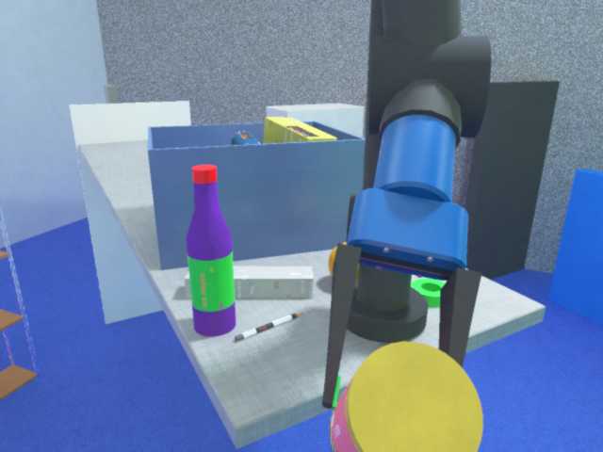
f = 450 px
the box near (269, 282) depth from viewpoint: 0.71 m
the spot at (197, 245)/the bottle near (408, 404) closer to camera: the bottle near (408, 404)
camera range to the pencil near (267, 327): 0.64 m
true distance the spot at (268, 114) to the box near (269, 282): 2.14 m
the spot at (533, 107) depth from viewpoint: 2.58 m
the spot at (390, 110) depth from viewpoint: 0.42 m
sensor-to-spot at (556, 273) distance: 2.56 m
